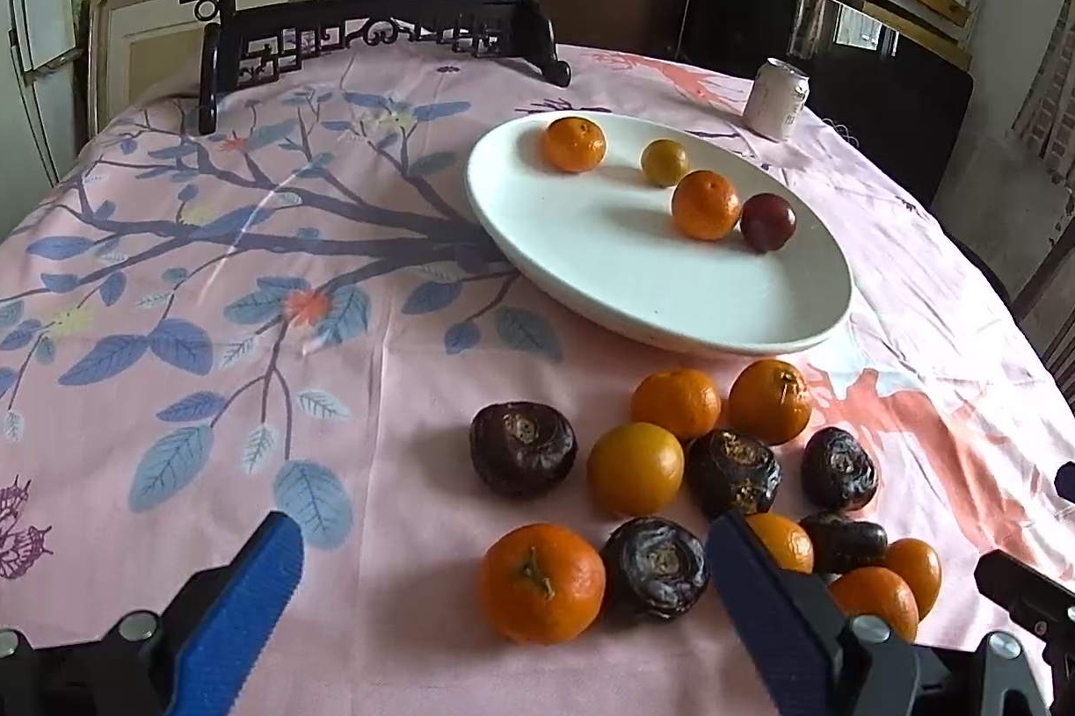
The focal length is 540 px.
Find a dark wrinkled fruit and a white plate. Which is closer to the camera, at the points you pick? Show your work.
Dark wrinkled fruit: pixel (524, 444), depth ≈ 19.9 cm
White plate: pixel (597, 238), depth ≈ 31.5 cm
Comparison: 19.9 < 31.5
Closer: dark wrinkled fruit
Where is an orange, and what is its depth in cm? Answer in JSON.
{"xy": [543, 579], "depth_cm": 15.0}
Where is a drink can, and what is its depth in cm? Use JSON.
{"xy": [777, 99], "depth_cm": 49.2}
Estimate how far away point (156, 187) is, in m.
0.330
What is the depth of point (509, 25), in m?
0.535
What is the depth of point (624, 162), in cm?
38.7
